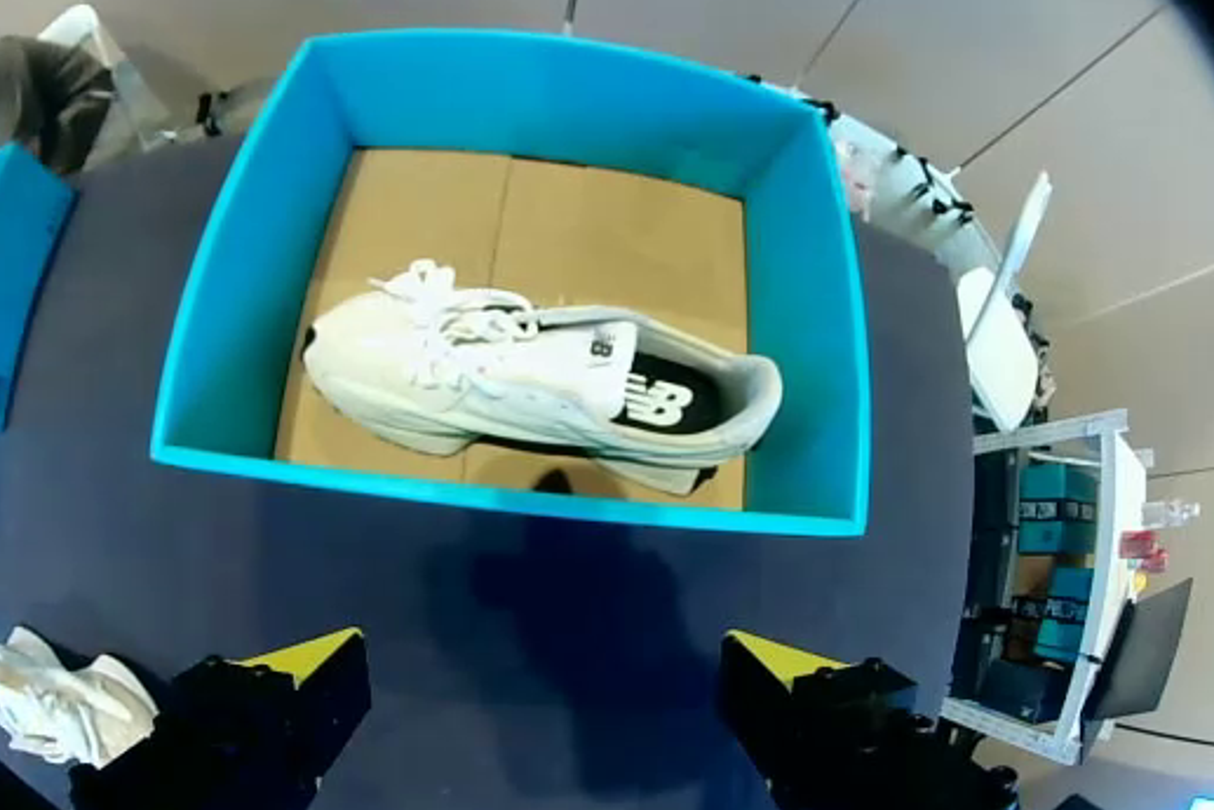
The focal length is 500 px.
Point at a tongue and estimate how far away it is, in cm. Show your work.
Pixel: (583, 362)
Edges: (513, 348), (628, 373)
Apparent size = sqrt((628 - 513)**2 + (373 - 348)**2) = 118 px
True size ~ 6.1 cm
Distance = focal length * true size / apparent size = 500 * 6.1 / 118 = 25.8 cm
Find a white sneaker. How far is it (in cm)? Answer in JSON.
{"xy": [435, 365], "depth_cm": 25.9}
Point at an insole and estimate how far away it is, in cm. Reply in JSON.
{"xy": [670, 397], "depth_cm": 31.1}
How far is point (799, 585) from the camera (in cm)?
35.9
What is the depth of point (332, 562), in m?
0.329
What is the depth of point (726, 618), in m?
0.351
